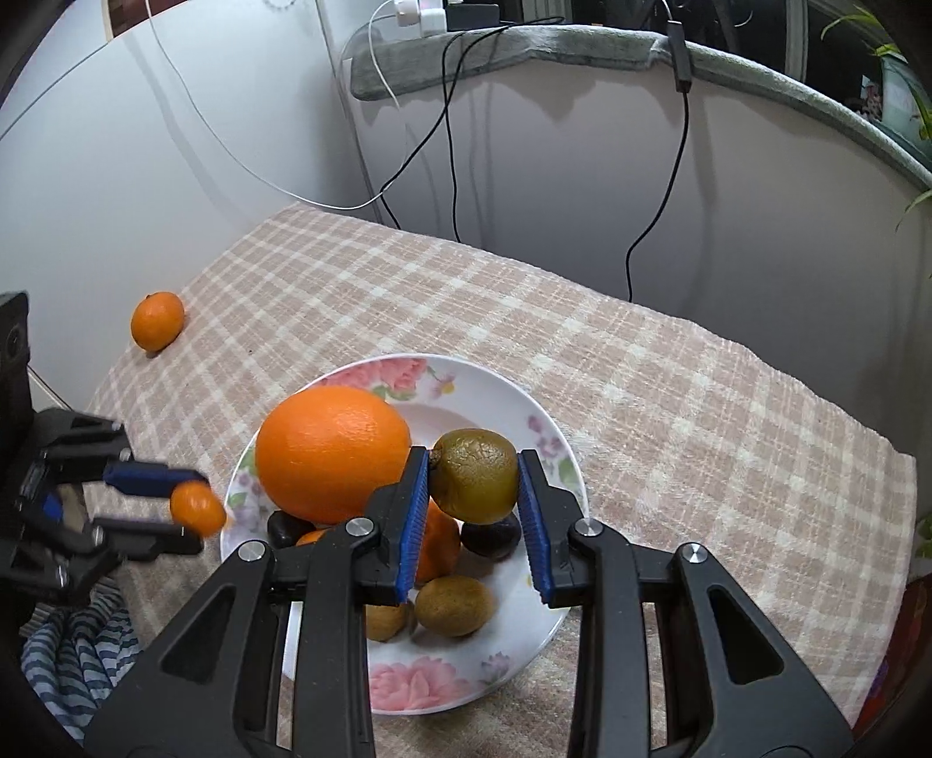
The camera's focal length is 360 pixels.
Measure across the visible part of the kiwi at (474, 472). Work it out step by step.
Physical size ≈ 3.2 cm
Endpoints: (474, 428), (474, 524)
Size in pixels = 524 - 428 = 96 px
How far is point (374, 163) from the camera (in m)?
0.516
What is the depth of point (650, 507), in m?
0.157
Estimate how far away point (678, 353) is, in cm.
21.2
